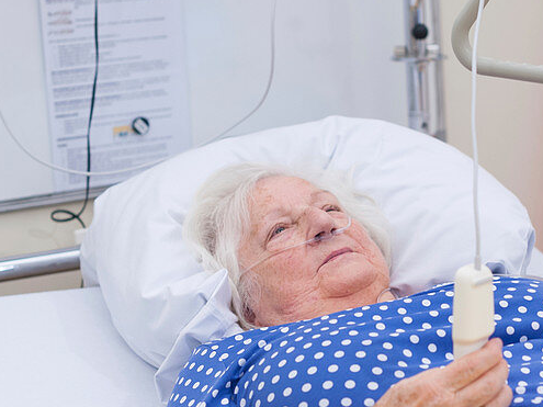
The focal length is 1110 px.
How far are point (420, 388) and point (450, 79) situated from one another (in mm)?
1268

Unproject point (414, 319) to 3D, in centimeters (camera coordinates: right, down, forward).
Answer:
(18, 14, 137)

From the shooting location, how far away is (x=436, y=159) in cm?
186

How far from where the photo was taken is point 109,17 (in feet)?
6.63

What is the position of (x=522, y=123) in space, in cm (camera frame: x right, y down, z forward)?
(54, -18, 239)

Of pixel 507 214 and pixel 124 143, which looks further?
pixel 124 143

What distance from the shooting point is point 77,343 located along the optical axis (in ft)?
5.67

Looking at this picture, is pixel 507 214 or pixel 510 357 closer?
pixel 510 357

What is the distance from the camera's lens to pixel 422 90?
2.15 metres

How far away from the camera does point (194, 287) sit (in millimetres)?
1546

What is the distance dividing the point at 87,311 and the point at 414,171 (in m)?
0.58

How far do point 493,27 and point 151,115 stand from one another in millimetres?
754

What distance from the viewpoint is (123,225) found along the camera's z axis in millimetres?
1760

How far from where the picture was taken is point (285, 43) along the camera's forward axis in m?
2.18

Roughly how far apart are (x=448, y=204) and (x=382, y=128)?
24 cm

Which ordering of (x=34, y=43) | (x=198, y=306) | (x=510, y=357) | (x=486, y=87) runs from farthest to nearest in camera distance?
(x=486, y=87), (x=34, y=43), (x=198, y=306), (x=510, y=357)

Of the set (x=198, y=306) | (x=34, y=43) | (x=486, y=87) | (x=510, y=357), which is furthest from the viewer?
(x=486, y=87)

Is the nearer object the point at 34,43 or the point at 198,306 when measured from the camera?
the point at 198,306

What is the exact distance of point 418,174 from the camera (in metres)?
1.81

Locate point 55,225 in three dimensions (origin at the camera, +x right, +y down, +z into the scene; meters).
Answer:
(-0.39, 0.04, 2.08)

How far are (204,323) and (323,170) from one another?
1.14ft

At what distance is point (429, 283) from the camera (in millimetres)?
1658

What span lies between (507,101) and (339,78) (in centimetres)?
39
